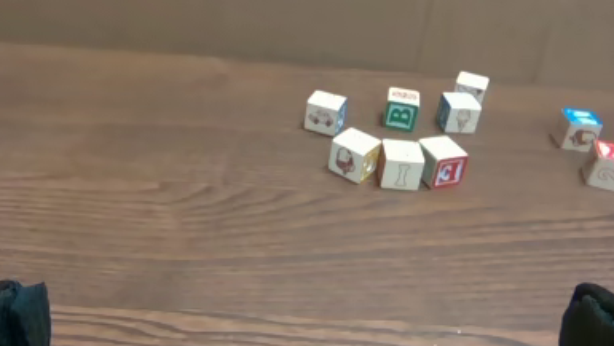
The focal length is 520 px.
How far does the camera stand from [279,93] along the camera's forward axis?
0.543 m

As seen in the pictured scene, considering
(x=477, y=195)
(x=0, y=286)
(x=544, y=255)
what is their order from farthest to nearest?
1. (x=477, y=195)
2. (x=544, y=255)
3. (x=0, y=286)

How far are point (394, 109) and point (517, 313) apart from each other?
0.224m

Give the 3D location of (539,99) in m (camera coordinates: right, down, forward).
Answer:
(0.267, -0.085, 0.598)

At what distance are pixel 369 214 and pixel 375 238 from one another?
2.6 cm

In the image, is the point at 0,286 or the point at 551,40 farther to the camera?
the point at 551,40

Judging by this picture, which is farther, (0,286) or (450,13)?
(450,13)

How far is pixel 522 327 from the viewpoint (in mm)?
322

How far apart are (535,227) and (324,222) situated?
0.162 m

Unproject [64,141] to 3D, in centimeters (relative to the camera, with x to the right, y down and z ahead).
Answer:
(-20.6, -2.7, 43.0)

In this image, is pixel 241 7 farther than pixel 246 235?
Yes

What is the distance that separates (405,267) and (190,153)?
19.9 centimetres

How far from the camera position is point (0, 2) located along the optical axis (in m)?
0.606

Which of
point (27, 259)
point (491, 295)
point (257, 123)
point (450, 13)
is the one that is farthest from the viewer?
point (450, 13)

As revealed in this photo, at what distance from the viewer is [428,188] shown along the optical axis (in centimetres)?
42.9

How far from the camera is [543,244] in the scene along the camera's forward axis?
38.7 centimetres

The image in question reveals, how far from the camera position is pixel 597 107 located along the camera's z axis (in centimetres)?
59.8

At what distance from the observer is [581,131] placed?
1.618 feet

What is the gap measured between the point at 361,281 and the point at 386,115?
208 millimetres

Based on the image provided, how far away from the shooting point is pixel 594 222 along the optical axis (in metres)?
0.415

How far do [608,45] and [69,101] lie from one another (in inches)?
23.86

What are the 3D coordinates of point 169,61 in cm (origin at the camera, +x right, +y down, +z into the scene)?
(-15.9, -12.9, 58.4)

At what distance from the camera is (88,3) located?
60.0cm
